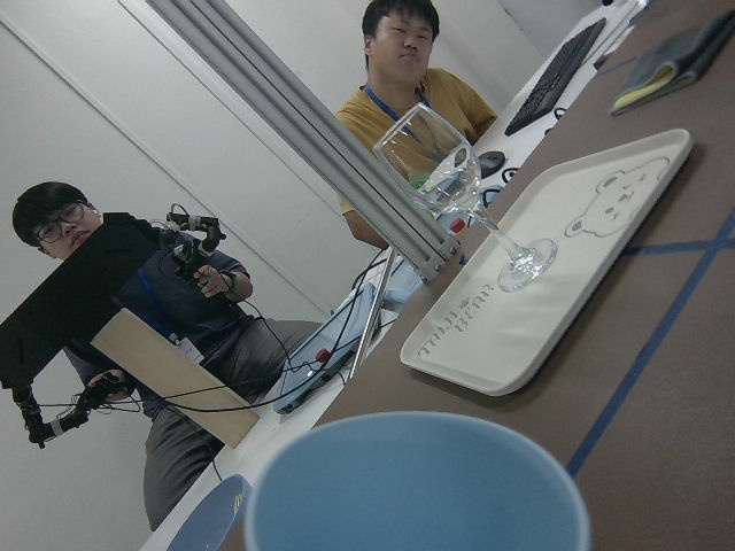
- i need the depth for the surface at column 408, row 26
(in metres) No need to be exact.
- 1.4 metres
- Distance from camera to the surface at column 407, row 44: does it exceed 0.6 metres? Yes or no?
- Yes
- How much distance separates the camera from the surface at column 612, row 367, in metres? No need to be exact.
- 0.4 metres
- Estimate the camera's range to the surface at column 153, row 157. (in metres) No need to be exact.
- 2.3 metres
- Need to know if the surface at column 447, row 397 is further from the camera than the surface at column 17, row 92. Yes or no?
- No
- Need depth of the surface at column 645, row 161 from the camera. (in metres) No need to be exact.
- 0.5 metres
- Length of the straight line joining the surface at column 612, row 367 and the surface at column 407, row 44, in metres? No need to be exact.
- 1.3 metres
- Distance, the surface at column 17, row 92 to the surface at column 645, row 161, in metres? No need to be exact.
- 2.5 metres
